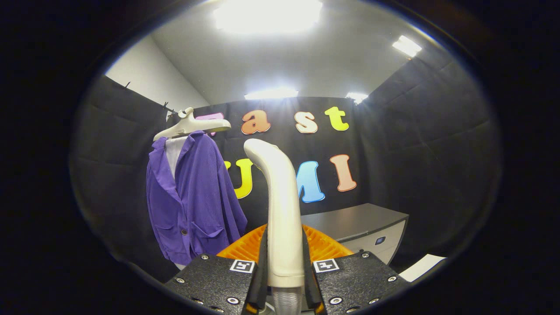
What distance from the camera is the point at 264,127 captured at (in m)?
0.813

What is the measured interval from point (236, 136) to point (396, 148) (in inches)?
38.71

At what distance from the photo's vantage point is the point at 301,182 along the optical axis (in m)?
0.764

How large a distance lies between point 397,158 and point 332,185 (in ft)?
1.542

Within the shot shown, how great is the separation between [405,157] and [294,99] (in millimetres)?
838

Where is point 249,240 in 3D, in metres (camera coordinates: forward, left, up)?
(0.100, 0.030, -0.074)

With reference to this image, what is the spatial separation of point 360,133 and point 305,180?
1.566 ft

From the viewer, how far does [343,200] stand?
739mm

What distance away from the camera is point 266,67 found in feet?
3.450

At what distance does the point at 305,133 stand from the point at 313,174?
0.274 metres

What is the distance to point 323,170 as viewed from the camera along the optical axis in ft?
2.537

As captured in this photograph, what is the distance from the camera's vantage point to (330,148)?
78.8 cm

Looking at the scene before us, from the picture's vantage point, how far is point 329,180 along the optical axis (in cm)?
76.2

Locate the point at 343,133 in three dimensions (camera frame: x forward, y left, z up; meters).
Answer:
(0.796, -0.354, 0.204)

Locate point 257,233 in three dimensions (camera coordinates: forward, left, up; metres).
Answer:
(0.116, 0.025, -0.074)

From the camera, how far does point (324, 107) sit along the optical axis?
83.4 cm

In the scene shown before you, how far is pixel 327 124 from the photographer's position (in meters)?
0.812

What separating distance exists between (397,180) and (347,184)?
343 mm
